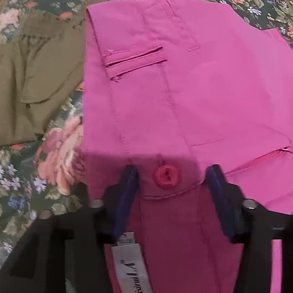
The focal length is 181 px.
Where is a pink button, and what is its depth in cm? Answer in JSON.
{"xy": [165, 175], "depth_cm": 11.1}
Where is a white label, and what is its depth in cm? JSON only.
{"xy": [133, 275], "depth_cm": 8.4}
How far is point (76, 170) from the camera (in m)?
0.107
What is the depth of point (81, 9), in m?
0.212
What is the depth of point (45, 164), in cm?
10.9
